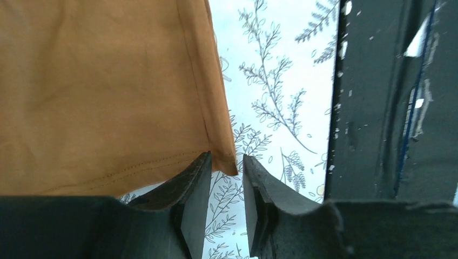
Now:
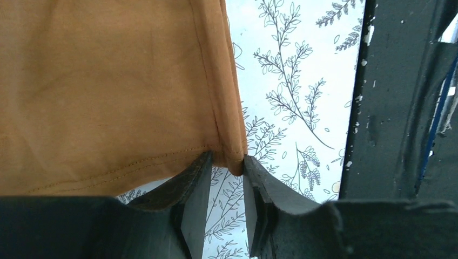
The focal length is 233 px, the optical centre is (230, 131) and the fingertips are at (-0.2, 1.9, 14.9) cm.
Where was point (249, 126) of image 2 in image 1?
[237, 132]
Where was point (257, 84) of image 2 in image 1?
[243, 94]
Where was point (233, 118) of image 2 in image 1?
[223, 122]
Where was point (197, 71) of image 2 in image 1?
[188, 82]
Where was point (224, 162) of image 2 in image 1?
[216, 165]
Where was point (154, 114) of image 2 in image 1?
[149, 122]
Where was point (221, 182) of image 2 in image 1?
[212, 185]
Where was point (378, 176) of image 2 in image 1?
[359, 179]
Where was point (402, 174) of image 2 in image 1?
[381, 177]
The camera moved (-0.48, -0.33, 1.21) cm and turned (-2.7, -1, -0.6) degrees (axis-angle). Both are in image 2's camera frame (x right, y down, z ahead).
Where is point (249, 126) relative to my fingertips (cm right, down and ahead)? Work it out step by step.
In image 1: (237, 132)
Lens distortion: small
With the camera's turn undone = (237, 132) rotated by (2.7, 1, 0.6) degrees = (241, 121)
Shift in x = 241 - 249 = -8 px, too small to triangulate
Depth ≈ 15.1 cm
Right of the camera = (x - centre x) · depth / focal length = (249 - 230) · 15.1 / 233 = 1.2 cm
Down from the camera = (y - centre y) · depth / focal length = (126 - 131) · 15.1 / 233 = -0.3 cm
Offset = (right, down, depth) - fingertips = (1.2, -0.3, 15.1) - (-0.2, 1.9, 14.9) = (1.4, -2.2, 0.2) cm
If I closed now, would that point be between the fingertips? no
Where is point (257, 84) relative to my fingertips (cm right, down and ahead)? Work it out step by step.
In image 1: (243, 94)
Lens distortion: small
With the camera's turn undone = (243, 94) rotated by (2.7, 1, 0.6) degrees = (248, 83)
Shift in x = 248 - 257 = -9 px, too small to triangulate
Depth ≈ 14.2 cm
Right of the camera = (x - centre x) · depth / focal length = (257 - 230) · 14.2 / 233 = 1.6 cm
Down from the camera = (y - centre y) · depth / focal length = (84 - 131) · 14.2 / 233 = -2.9 cm
Offset = (right, down, depth) - fingertips = (1.6, -2.9, 14.2) - (-0.2, 1.9, 14.9) = (1.8, -4.8, -0.7) cm
If I closed now, would that point be between the fingertips? no
